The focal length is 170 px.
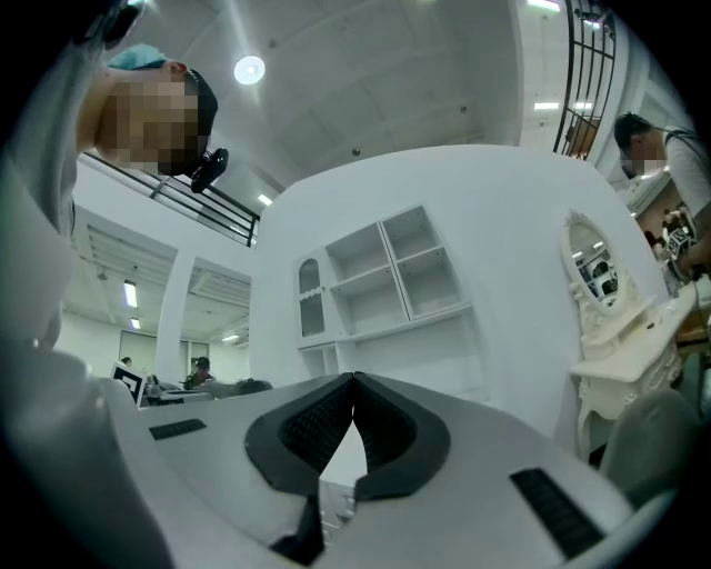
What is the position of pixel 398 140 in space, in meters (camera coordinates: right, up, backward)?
(1.062, 3.804, -3.445)

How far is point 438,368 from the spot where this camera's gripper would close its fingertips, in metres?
0.97

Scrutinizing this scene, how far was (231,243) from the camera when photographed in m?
1.86

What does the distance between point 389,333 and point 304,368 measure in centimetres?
56.3

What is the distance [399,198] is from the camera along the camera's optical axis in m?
1.27

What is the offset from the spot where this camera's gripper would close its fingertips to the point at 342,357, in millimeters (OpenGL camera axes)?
(-73, -333, -793)

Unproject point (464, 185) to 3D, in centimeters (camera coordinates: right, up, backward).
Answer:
(82.8, 79.3, -104.2)

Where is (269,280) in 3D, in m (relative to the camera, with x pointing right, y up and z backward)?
(-0.991, 0.087, -1.778)

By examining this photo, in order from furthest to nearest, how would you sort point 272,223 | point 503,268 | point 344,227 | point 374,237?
point 272,223, point 344,227, point 374,237, point 503,268

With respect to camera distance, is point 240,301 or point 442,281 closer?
point 442,281

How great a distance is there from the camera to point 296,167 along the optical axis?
147.55 inches

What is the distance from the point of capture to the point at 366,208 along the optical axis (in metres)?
1.40

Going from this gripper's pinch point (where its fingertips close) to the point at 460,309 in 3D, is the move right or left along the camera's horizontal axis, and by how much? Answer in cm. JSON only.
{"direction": "right", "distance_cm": 46.5}

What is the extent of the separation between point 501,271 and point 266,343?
1992 millimetres

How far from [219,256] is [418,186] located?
226.2 cm

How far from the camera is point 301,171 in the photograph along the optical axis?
3882 millimetres

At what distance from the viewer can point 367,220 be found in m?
1.34

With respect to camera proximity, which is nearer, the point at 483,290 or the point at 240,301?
the point at 483,290

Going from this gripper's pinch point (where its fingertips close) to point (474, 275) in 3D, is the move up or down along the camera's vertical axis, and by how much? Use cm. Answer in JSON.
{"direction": "up", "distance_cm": 13.0}

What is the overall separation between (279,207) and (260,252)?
774 millimetres

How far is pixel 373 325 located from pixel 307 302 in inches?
18.00

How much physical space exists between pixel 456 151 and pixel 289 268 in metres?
1.99

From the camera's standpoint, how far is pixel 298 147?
3284 millimetres

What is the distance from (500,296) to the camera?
761 mm

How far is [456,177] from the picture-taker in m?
1.09

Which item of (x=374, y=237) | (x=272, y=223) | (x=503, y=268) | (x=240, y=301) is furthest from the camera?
(x=240, y=301)

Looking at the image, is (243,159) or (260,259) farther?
(243,159)
